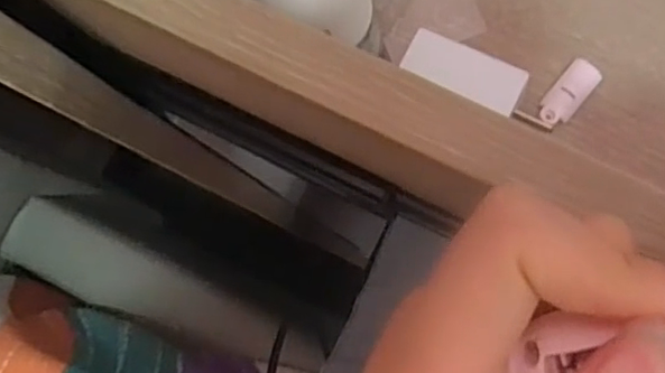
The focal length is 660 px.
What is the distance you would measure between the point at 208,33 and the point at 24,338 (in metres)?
0.428

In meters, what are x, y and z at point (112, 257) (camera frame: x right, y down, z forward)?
(-0.210, 0.069, 0.712)

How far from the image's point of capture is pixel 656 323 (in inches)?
4.03

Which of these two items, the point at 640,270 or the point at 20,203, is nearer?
the point at 640,270

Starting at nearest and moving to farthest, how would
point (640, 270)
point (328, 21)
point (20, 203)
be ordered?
point (640, 270), point (328, 21), point (20, 203)

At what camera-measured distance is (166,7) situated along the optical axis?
18.7cm

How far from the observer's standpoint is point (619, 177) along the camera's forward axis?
15.7 centimetres

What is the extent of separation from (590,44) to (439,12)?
0.209ft

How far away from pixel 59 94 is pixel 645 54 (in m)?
0.219

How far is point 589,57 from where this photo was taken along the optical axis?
252 millimetres

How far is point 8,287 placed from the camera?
0.630m

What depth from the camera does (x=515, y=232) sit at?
0.104m

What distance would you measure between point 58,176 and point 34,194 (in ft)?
0.083

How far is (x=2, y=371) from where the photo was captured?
1.689 feet

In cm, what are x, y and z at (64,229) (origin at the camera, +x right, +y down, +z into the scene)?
(-24.5, 3.9, 68.7)

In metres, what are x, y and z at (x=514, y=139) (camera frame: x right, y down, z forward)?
(0.047, -0.012, 0.164)

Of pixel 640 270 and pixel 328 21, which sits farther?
pixel 328 21

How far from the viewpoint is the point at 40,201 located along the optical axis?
669mm

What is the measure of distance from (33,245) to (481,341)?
63.6 cm

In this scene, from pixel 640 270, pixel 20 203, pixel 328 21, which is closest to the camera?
pixel 640 270

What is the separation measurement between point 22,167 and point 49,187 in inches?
1.47

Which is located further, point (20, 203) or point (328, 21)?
point (20, 203)

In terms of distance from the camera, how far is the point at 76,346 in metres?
0.561
